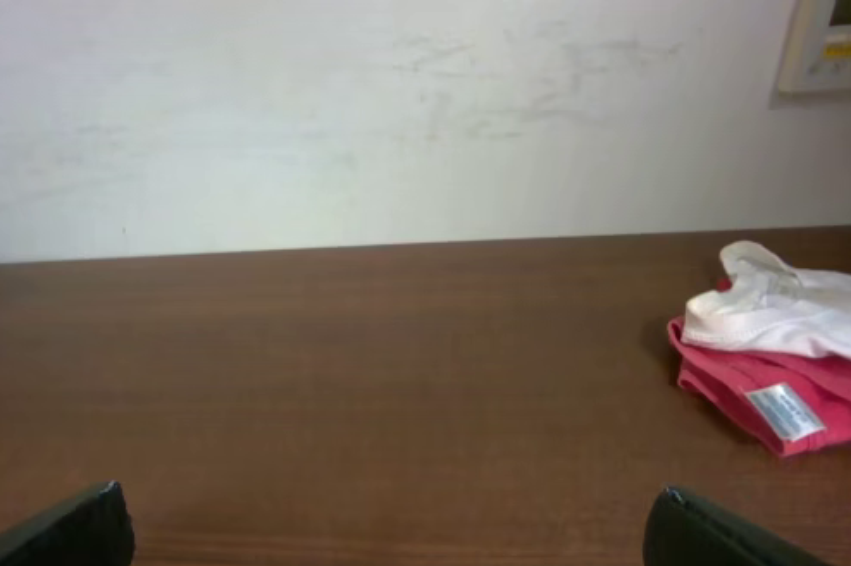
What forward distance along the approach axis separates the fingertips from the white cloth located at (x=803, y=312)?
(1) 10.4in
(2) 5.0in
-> 1
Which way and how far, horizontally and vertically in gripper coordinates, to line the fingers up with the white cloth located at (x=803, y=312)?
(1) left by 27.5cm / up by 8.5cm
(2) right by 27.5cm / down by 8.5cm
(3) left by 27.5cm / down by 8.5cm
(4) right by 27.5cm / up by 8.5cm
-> 2
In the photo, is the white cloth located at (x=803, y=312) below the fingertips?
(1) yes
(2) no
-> 2
